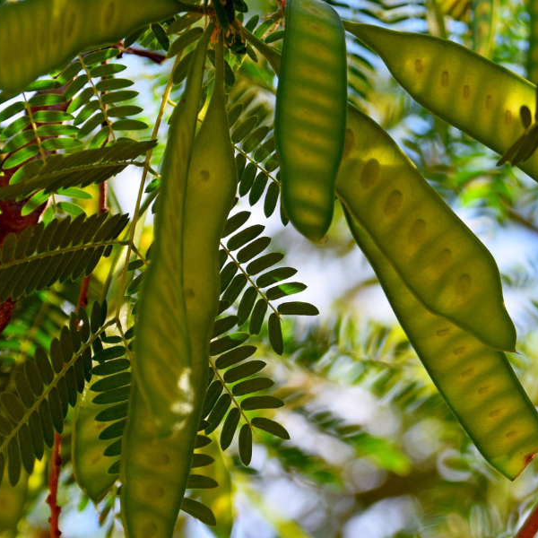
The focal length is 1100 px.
**How long is the drooping pod near (430,286), measured along its longest visible side? Use a full sentence.**
The span of the drooping pod near (430,286) along its longest direction is 5.3 inches.

